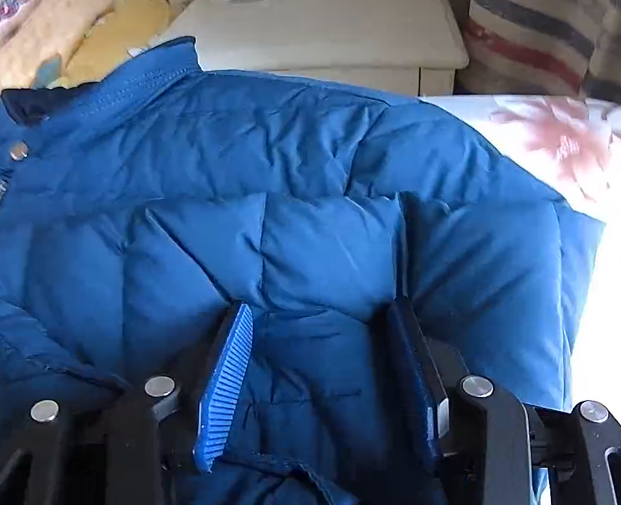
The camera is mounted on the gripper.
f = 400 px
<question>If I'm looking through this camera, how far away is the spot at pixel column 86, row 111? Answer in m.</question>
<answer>0.184 metres</answer>
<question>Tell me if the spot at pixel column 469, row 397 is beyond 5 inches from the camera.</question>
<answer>no</answer>
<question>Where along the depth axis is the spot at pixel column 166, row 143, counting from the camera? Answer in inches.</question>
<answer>6.7 inches</answer>
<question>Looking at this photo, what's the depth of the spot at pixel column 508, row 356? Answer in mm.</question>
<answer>92 millimetres</answer>
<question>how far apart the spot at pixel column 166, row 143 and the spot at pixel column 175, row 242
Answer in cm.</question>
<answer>7.1 centimetres</answer>
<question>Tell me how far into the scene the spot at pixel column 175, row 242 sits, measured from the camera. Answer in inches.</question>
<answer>4.8 inches</answer>
